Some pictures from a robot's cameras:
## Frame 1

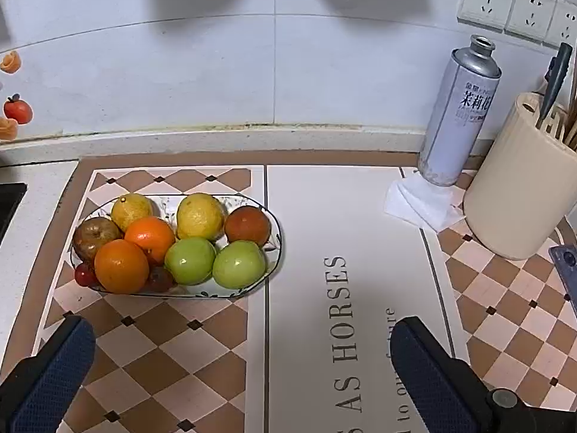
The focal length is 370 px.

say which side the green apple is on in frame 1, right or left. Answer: left
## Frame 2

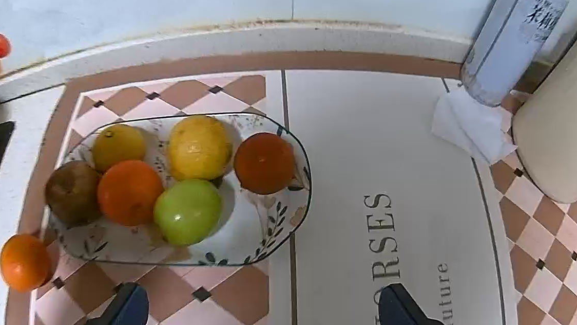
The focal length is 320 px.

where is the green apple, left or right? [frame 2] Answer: left
